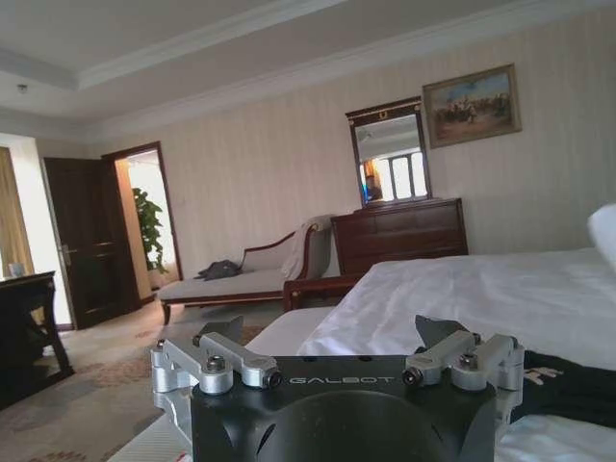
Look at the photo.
Looking through the camera, pixel 467,130 is about 3.55 m away.
The real-world distance between pixel 22,312 and pixel 136,159 is approximately 2.64 m.
The vector from pixel 494,125 to pixel 281,285 has a length of 2.45 m.
Pixel 182,32 and pixel 467,130 are 2.66 m apart.
Between pixel 136,159 and pixel 579,51, the one closer to the camera is pixel 579,51.
In camera coordinates, pixel 281,285 has a depth of 3.49 m.
Measured from the camera, pixel 22,312 is 2.82 m away.
